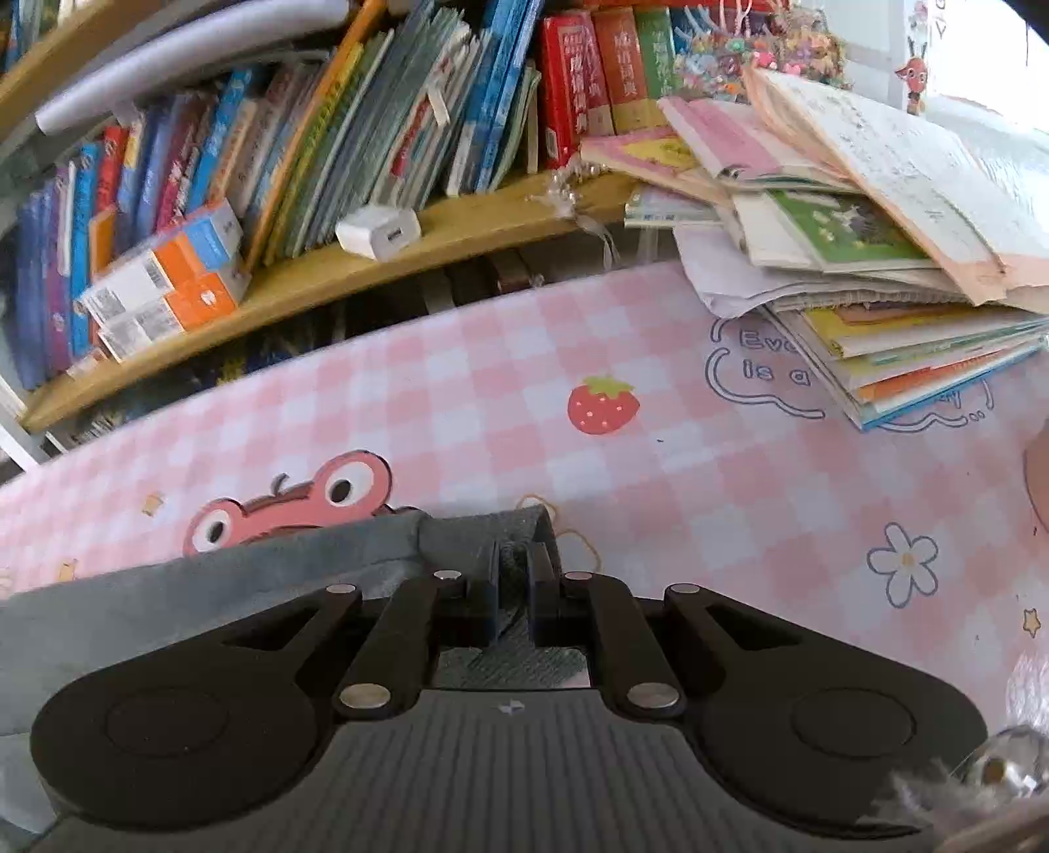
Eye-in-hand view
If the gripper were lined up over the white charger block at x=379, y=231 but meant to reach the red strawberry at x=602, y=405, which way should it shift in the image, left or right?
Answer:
Right
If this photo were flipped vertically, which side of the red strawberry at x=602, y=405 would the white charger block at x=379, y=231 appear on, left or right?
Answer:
Left
